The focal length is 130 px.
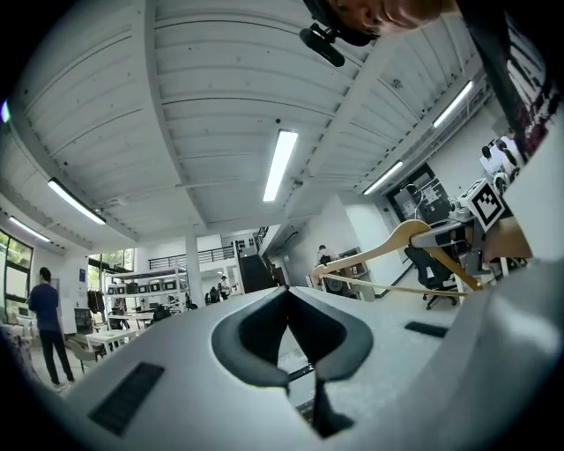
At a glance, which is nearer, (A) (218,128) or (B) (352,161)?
(A) (218,128)

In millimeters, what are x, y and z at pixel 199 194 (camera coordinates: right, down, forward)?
(-1426, -489, 1999)

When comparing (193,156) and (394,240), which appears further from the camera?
(193,156)

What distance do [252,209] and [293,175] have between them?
122.8 centimetres

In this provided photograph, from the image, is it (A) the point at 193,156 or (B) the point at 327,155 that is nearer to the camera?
(A) the point at 193,156

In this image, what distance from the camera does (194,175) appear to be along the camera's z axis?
1.63 meters

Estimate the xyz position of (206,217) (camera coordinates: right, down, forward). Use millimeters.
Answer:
(-1705, -131, 2684)

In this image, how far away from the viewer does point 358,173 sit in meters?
2.79

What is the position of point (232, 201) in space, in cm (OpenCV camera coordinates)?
(-101.6, -42.8, 248.4)

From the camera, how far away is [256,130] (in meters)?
1.36

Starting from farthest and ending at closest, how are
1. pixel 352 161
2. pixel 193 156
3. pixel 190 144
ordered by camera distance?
pixel 352 161 > pixel 193 156 > pixel 190 144

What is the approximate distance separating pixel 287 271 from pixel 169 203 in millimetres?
5536

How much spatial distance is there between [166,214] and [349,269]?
14.371 ft

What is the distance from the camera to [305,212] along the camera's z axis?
3791 millimetres

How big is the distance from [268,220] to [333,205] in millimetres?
1787

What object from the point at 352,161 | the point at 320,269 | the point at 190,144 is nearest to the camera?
the point at 320,269

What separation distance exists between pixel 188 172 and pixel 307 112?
5.641ft

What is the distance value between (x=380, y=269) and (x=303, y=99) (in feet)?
11.65

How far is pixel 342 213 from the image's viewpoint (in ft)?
10.49

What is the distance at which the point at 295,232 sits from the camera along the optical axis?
4.88 meters

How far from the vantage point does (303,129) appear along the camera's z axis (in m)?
1.49

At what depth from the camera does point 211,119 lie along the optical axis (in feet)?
3.48

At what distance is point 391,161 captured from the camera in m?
2.37
